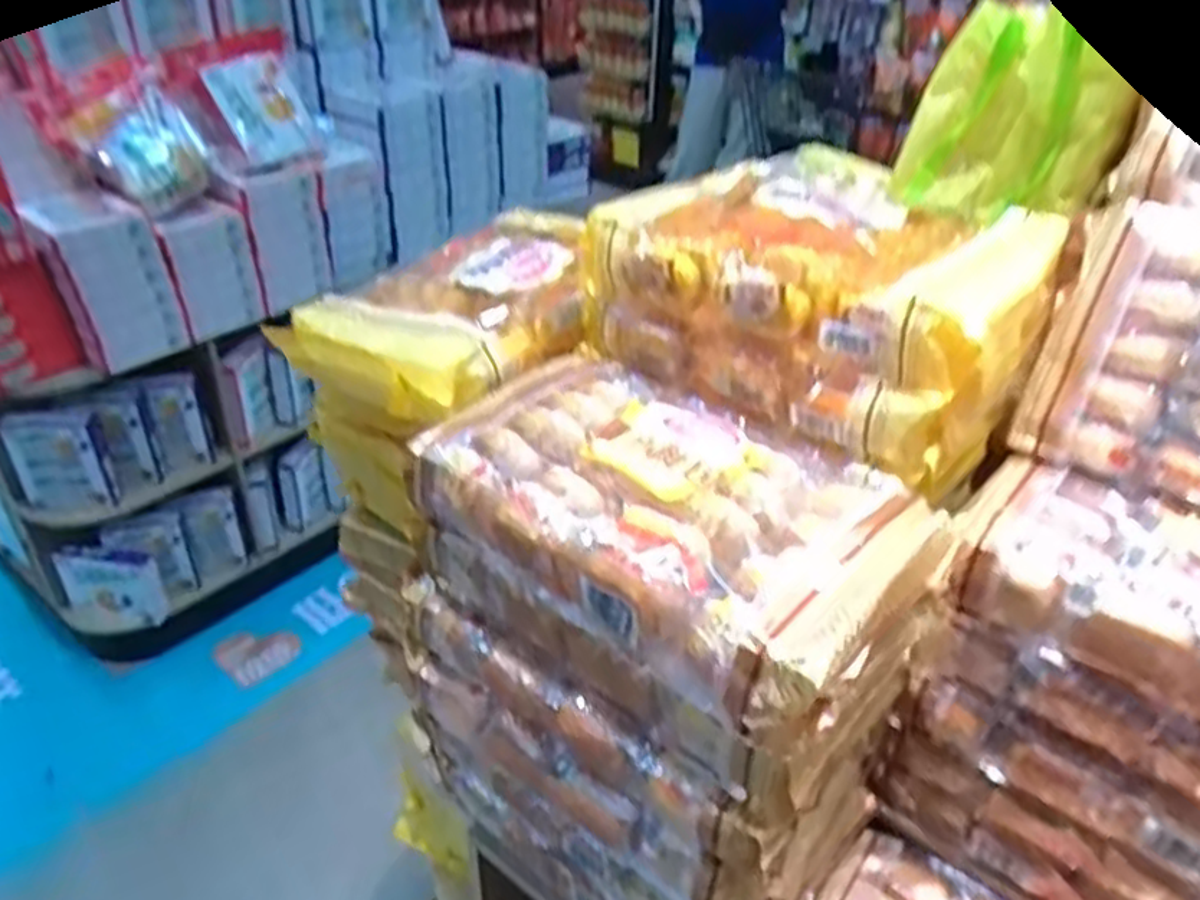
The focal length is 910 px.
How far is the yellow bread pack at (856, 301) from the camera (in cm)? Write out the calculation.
Edges: (590, 211), (1013, 397)
True span ≈ 36.1 cm
Apparent span = √((1013 − 590)² + (397 − 211)²) = 462 px
Distance from the camera = focal length × true span ÷ apparent span = 910 × 36.1 ÷ 462 = 71.1 cm
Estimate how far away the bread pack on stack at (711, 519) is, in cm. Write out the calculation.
Edges: (459, 412), (853, 678)
True span ≈ 32.8 cm
Apparent span = √((853 − 459)² + (678 − 412)²) = 475 px
Distance from the camera = focal length × true span ÷ apparent span = 910 × 32.8 ÷ 475 = 62.8 cm
